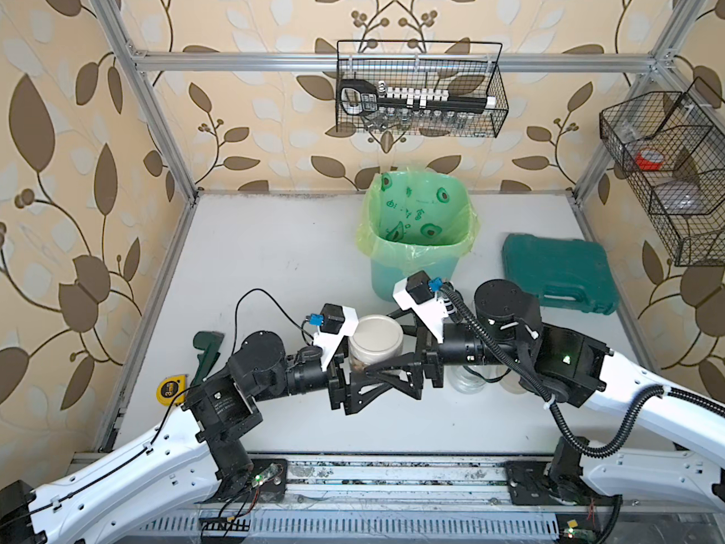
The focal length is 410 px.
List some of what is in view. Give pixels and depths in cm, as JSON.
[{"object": "aluminium base rail", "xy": [277, 480], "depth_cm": 74.7}]
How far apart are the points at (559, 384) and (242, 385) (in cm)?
37.9
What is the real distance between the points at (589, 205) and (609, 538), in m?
0.860
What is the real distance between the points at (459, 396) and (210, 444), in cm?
52.6
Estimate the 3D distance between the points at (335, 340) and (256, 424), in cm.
15.9
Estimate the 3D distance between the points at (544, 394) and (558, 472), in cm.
29.5
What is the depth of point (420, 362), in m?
0.514
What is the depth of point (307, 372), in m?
0.575
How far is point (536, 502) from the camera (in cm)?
72.4
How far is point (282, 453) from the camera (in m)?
0.785
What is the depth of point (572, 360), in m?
0.479
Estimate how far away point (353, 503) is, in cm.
73.5
